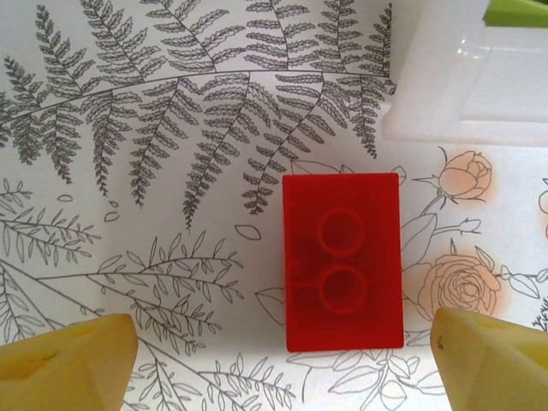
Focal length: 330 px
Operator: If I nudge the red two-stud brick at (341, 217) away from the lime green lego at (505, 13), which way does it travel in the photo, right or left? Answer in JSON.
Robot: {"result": "left"}
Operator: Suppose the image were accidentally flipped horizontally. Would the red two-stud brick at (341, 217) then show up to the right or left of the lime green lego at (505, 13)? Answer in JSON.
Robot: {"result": "right"}
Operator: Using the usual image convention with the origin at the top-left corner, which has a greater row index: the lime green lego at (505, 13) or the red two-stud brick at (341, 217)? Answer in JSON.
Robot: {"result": "the red two-stud brick"}
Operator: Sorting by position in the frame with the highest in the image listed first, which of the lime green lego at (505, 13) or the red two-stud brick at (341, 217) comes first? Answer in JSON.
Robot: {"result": "the lime green lego"}
